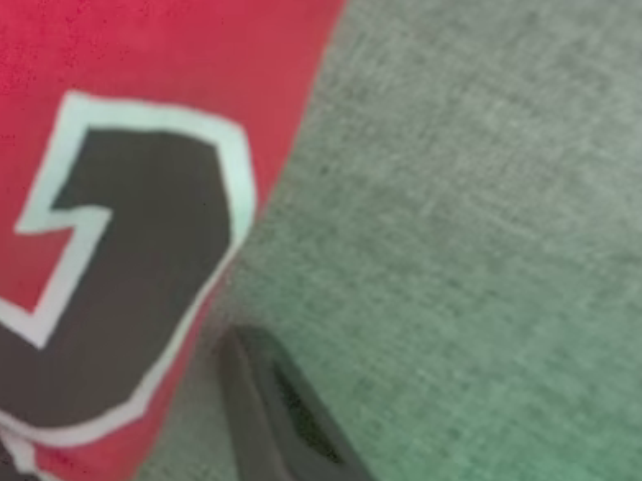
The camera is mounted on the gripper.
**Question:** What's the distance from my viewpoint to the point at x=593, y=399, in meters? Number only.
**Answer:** 0.108

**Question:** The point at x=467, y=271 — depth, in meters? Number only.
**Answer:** 0.104

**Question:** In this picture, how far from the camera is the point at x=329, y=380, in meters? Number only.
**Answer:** 0.102

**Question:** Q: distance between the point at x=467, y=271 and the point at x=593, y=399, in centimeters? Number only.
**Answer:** 2.0

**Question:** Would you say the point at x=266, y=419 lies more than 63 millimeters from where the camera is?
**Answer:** yes

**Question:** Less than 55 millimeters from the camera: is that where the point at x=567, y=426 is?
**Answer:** no

